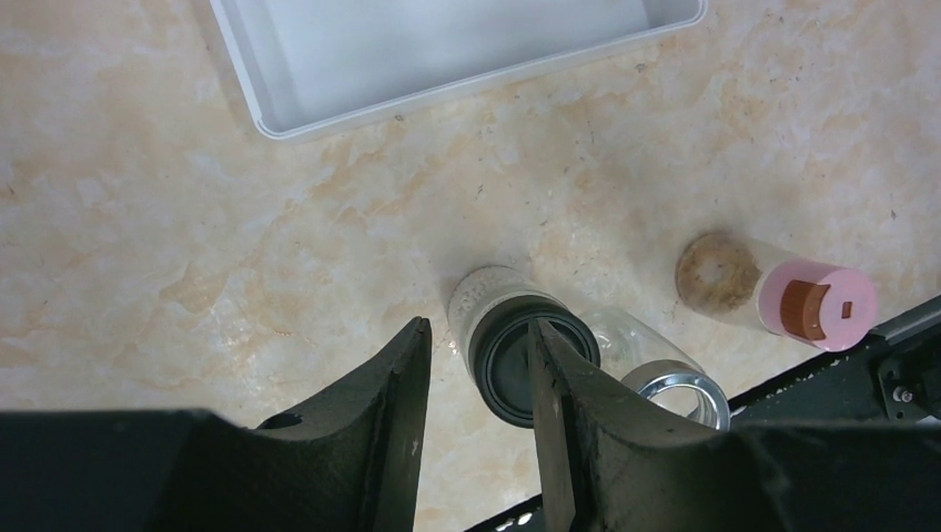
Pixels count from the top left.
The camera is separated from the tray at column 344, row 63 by 0.290 m.
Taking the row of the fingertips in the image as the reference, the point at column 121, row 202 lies above it.
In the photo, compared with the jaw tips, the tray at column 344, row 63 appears higher.
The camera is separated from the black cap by 0.223 m.
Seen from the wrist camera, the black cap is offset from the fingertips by 0.009 m right.
